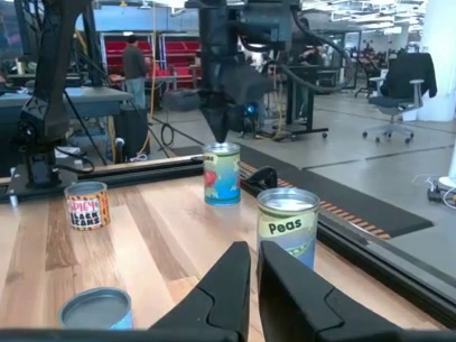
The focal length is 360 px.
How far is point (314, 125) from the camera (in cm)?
513.0
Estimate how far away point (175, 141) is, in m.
4.528
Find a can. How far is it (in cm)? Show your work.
Pixel: (221, 177)
Endpoints: (221, 142), (221, 204)
Span in pixels = 204 - 142 = 62 px
Actual span ~ 11.0 cm
Depth = focal length * actual span / span in pixels = 360 * 11.0 / 62 = 63.9 cm
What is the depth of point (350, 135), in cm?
484.3
